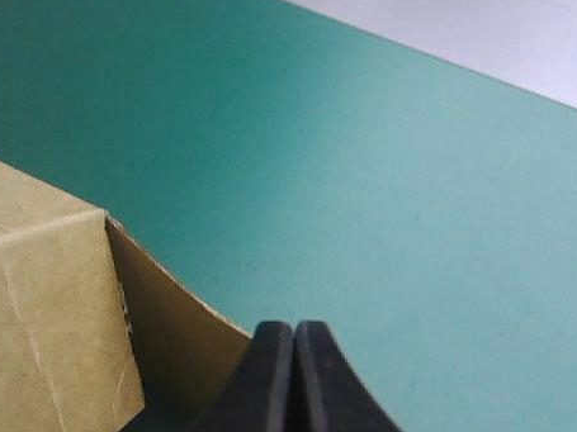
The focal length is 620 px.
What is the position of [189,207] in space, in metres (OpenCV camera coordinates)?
(-0.079, -0.007, 0.502)

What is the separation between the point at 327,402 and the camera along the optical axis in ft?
0.292

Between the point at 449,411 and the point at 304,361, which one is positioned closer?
the point at 304,361

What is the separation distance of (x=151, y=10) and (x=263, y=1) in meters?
0.124

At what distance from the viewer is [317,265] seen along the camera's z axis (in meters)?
0.483

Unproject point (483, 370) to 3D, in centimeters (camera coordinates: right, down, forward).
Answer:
(13.8, 10.9, 44.8)

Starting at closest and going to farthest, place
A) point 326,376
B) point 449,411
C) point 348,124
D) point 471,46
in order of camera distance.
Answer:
1. point 326,376
2. point 449,411
3. point 348,124
4. point 471,46

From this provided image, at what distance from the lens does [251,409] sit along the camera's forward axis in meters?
0.087

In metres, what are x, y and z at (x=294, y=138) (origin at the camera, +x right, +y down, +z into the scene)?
(0.006, -0.070, 0.567)

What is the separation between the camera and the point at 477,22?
2.371 meters

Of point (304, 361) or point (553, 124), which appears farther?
point (553, 124)

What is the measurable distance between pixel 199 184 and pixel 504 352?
0.880 ft

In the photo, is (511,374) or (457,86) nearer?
(511,374)

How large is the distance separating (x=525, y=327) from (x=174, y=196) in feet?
0.951

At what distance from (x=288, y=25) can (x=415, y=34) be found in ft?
5.706

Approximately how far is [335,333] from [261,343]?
0.348 m

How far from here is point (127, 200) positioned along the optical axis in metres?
0.499

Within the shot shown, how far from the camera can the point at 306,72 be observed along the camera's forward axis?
2.061 ft

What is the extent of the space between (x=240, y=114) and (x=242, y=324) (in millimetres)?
219

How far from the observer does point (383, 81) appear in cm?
63.5

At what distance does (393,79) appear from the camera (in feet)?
2.099

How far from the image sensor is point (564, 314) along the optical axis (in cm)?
48.8

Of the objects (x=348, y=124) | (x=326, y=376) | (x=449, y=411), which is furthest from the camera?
(x=348, y=124)
